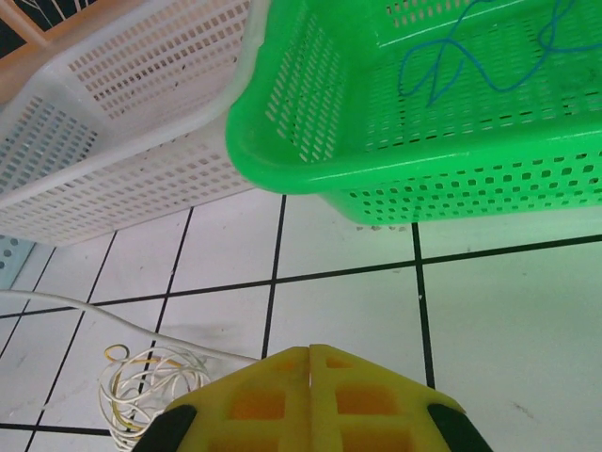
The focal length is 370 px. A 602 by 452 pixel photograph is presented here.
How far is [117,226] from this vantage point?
366 mm

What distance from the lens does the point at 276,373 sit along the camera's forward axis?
0.076 m

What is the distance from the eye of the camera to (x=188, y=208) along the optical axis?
13.74 inches

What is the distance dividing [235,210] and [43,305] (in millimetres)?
231

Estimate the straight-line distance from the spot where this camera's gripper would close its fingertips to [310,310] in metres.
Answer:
0.145

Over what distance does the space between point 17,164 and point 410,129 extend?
417 millimetres

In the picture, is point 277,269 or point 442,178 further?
point 277,269

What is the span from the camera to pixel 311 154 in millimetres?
256

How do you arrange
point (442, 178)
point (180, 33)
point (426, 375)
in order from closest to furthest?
point (442, 178) → point (426, 375) → point (180, 33)

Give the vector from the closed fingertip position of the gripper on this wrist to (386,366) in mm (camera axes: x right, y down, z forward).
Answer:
(44, 39, 106)

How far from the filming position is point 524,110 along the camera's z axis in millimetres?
241

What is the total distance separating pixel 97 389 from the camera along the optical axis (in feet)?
0.923

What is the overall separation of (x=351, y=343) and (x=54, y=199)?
0.260 m

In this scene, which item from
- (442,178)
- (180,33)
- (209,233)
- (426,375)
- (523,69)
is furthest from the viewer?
(180,33)

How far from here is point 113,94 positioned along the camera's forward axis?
18.92 inches

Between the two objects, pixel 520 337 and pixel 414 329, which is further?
pixel 414 329

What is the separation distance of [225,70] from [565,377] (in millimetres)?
433

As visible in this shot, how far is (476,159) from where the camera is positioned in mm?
133

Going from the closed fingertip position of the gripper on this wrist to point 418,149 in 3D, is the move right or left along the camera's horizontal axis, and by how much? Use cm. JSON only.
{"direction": "right", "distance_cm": 4.3}

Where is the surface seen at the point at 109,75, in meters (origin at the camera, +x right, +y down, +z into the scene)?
(-0.240, -0.193, 0.462)

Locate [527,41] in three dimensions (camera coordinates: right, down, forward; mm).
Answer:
(165, -137, 268)

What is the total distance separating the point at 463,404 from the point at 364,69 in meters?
0.276

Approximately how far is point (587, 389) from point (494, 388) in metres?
0.036

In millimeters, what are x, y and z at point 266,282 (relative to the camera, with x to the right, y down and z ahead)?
(-24, 38, 265)

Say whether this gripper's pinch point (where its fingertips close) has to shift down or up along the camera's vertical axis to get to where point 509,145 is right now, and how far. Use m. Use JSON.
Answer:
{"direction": "up", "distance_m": 0.063}

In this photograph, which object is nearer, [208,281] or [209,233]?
[208,281]

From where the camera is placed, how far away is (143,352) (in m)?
0.278
